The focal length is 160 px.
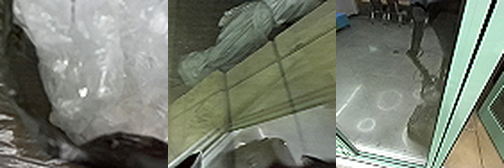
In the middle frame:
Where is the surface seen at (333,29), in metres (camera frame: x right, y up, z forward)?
(0.143, 0.097, 0.309)

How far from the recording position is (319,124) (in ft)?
0.878

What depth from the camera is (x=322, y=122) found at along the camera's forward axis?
0.869ft

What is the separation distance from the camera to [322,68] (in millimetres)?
300

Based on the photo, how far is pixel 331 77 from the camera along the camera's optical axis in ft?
0.938

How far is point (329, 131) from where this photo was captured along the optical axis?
255 millimetres

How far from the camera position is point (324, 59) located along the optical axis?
1.000ft

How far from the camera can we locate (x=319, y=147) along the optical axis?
0.259 meters

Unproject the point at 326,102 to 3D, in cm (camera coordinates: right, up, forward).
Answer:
(11.6, -3.0, 27.5)

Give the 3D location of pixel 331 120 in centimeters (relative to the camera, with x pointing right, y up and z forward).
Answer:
(11.5, -5.4, 25.6)

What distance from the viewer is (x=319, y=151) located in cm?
25.6

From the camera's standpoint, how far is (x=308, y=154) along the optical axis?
10.40 inches
